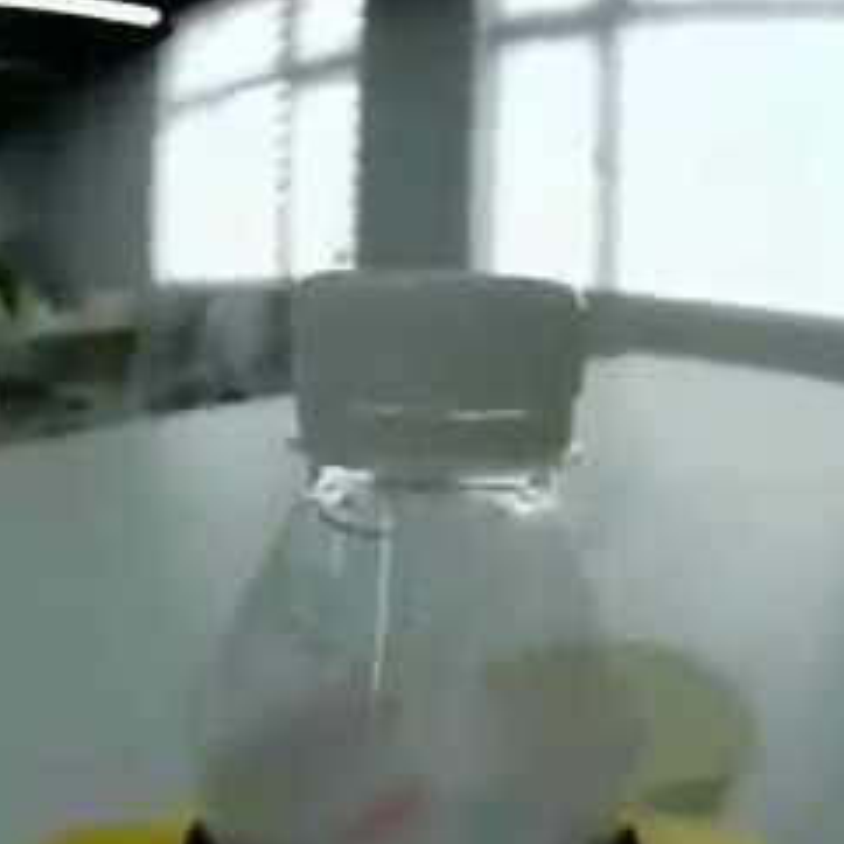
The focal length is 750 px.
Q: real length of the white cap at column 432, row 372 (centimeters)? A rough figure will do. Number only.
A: 3
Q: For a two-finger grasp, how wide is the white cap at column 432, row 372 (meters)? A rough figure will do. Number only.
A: 0.02
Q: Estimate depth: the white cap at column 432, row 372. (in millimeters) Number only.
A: 71
